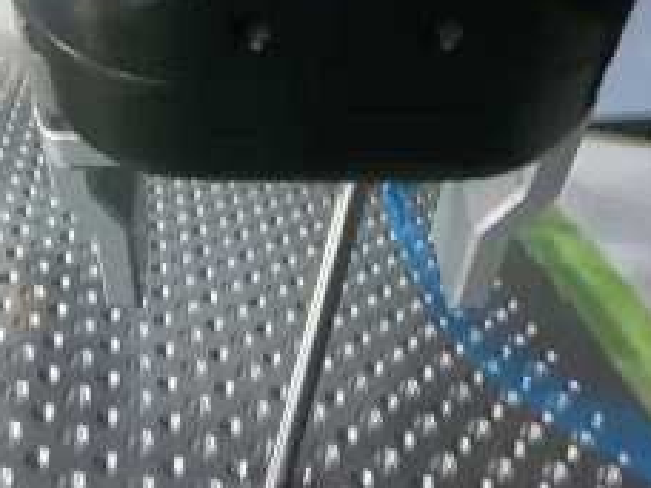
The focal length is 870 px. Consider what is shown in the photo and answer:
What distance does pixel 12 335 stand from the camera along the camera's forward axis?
0.970 ft

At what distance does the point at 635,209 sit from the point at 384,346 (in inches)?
11.41

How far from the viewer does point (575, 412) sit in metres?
0.338

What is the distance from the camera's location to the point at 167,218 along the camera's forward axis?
404 mm

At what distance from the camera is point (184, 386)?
0.293 meters

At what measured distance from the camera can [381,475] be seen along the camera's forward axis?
0.912ft

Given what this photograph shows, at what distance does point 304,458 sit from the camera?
0.277 meters

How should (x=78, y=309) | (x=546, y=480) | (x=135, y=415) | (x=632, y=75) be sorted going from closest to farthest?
(x=135, y=415) < (x=546, y=480) < (x=78, y=309) < (x=632, y=75)

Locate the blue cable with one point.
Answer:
[475, 346]

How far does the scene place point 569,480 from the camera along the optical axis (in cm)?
30.0

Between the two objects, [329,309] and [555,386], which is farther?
[555,386]

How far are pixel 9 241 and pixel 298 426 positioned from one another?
0.570ft

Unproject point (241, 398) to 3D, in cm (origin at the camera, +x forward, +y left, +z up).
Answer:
(29.6, 2.9, -5.3)

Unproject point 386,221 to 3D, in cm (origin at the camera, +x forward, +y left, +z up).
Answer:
(46.0, -3.2, 1.2)

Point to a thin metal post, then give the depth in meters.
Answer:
[318,332], 0.229 meters

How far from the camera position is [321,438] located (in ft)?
0.943

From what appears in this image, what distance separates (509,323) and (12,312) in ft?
0.689

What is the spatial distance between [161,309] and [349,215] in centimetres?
14.0
